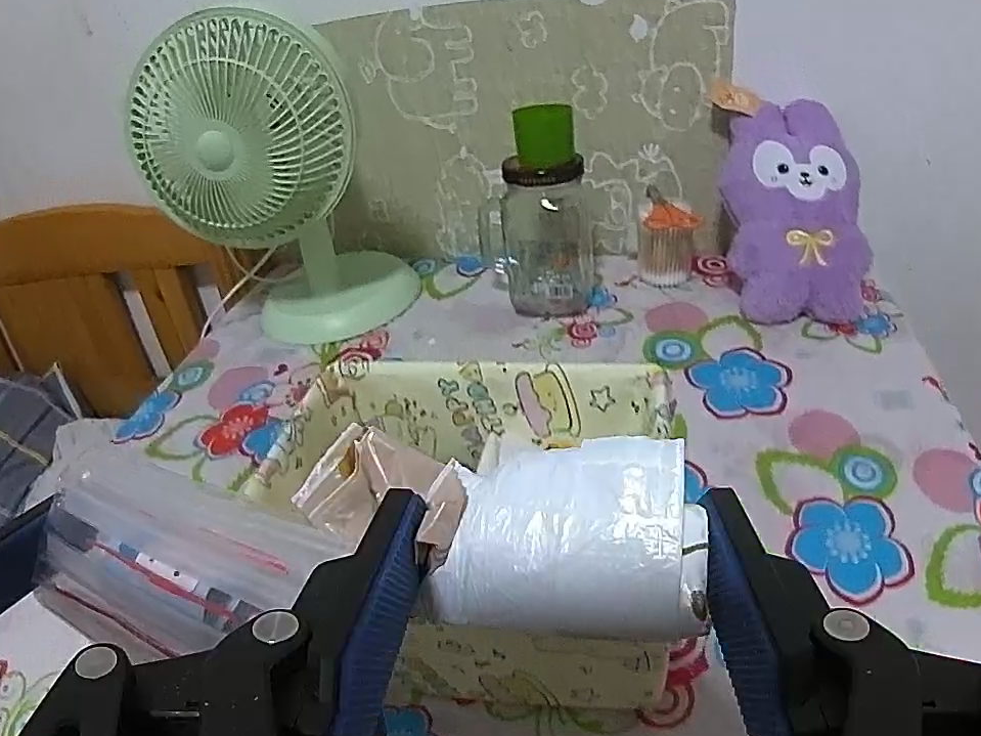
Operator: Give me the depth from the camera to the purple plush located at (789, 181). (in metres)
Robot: Roughly 0.526 metres.
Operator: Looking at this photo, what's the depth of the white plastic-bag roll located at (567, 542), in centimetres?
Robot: Roughly 10.4 centimetres.
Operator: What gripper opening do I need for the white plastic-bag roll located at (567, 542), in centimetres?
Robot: Roughly 4.4 centimetres.
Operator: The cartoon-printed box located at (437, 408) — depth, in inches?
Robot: Roughly 14.0 inches.
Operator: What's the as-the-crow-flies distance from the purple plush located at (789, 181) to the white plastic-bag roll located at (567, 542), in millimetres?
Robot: Roughly 502 millimetres.
